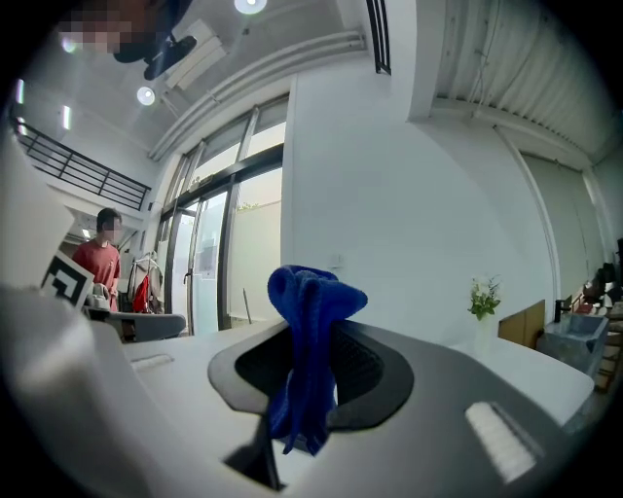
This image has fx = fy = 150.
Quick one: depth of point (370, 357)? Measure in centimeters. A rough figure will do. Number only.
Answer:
6
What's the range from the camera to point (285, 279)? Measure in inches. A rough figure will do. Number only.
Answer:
4
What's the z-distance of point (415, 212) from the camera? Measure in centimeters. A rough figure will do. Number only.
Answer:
80
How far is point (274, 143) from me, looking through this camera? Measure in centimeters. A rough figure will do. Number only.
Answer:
186
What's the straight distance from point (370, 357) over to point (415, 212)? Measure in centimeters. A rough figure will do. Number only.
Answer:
99
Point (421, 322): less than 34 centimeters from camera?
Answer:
no
